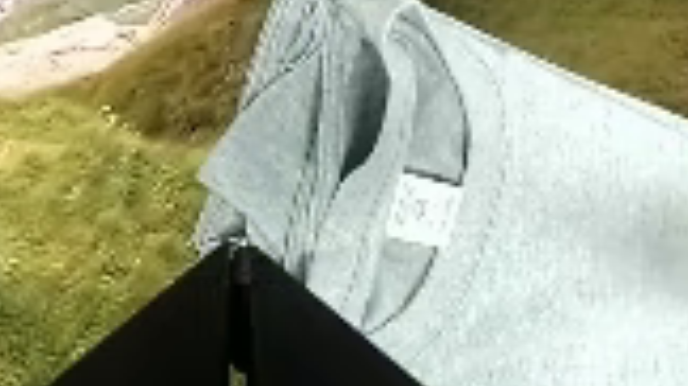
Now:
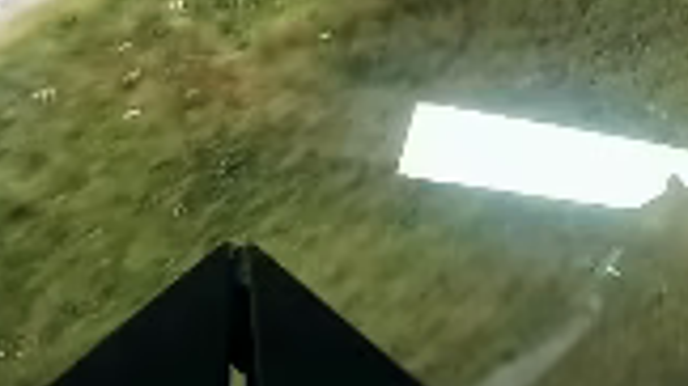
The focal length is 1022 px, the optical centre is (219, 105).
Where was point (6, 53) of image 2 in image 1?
[11, 172]
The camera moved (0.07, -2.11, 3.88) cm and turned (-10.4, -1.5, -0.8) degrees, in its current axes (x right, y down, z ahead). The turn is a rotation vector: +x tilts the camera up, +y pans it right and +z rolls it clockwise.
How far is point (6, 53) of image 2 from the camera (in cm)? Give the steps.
Match in image 1: (11, 172)
Lens distortion: small
Without the rotation = (11, 172) rotated by (10.4, 1.5, 0.8) degrees = (38, -17)
Shift in y = -17 - 53 = -70 px
Pixels from centre = -17 - 105 = -122 px
Depth = (focal length × move down - pixels from centre × move ahead) / shift = (1022 × (-2.11) - (-122) × 3.88) / (-70) = (-2156.42 - (-473.36)) / (-70) = -1683.06 / (-70) = 24.0 cm
